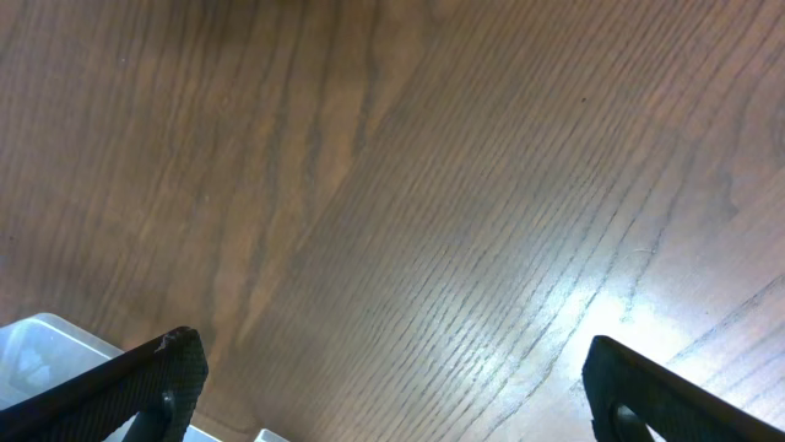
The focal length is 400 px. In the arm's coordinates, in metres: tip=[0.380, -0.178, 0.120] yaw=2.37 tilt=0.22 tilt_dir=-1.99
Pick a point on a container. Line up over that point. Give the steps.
Container: pixel (36, 344)
Where the gripper would land: (408, 232)
Offset right in the image ≈ -0.246 m
Offset up in the image ≈ -0.084 m
Image right, in the arm's axes = (cos(yaw), sin(yaw)) = (cos(2.37), sin(2.37)) = (-0.717, 0.697)
Image up, in the arm's axes = (-sin(yaw), cos(yaw)) = (-0.697, -0.717)
Move = offset right × image right + offset up × image up = -0.246 × (-0.717, 0.697) + (-0.084) × (-0.697, -0.717) = (0.235, -0.111) m
New position = tip + move = (0.380, -0.178) + (0.235, -0.111) = (0.615, -0.289) m
Distance to move = √(0.235² + (-0.111)²) = 0.260 m
Lined up to begin with (within 0.02 m)? 0.260 ≥ 0.02, so no
